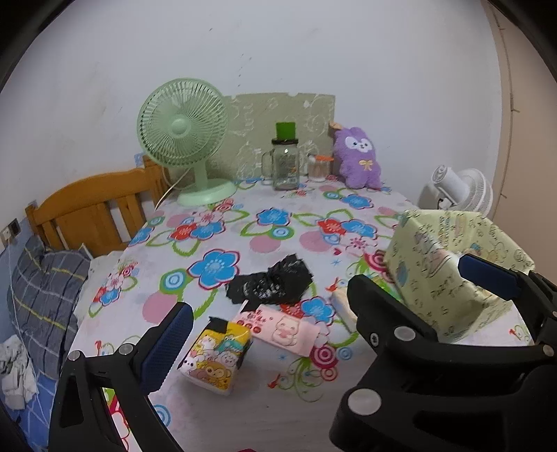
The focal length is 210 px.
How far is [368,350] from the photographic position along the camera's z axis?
0.195 m

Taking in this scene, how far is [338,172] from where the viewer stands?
66.6cm

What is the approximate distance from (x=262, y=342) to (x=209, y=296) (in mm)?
102

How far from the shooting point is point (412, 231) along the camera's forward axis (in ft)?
0.725

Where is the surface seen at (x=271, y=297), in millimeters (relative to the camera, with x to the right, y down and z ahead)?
(-11, 64, 250)

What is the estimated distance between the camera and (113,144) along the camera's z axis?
52.0cm

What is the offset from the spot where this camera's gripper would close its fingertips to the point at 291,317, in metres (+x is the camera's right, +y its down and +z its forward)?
(0.012, 0.047, 0.096)

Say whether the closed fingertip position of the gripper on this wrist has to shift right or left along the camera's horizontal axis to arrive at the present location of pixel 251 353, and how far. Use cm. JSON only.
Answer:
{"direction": "left", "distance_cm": 3.0}

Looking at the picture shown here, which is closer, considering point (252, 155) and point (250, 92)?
point (250, 92)

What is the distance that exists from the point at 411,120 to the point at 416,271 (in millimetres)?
731

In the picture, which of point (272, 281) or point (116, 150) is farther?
point (116, 150)

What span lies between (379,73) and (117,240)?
118.6 centimetres

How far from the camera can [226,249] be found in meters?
0.358

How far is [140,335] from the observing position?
20.9 cm

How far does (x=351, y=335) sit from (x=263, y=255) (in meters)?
0.184

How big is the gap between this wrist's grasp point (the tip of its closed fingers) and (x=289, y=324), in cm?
10.4

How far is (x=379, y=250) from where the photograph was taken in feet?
1.115

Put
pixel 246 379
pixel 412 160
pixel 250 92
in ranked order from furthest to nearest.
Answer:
1. pixel 412 160
2. pixel 250 92
3. pixel 246 379

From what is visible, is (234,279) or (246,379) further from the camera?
(234,279)

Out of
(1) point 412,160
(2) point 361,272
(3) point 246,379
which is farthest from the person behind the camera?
(1) point 412,160

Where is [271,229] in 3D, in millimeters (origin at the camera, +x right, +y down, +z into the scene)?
(-19, -26, 408)

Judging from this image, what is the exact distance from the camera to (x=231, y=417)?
0.465 ft

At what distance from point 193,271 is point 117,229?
2.175ft

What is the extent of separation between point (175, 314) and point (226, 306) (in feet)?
0.551

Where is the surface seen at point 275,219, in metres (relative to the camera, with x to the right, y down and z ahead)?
(-0.012, -0.049, 0.441)

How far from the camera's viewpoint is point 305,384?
17.1 centimetres

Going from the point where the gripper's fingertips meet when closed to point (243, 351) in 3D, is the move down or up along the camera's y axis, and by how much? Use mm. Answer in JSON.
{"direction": "down", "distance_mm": 70}
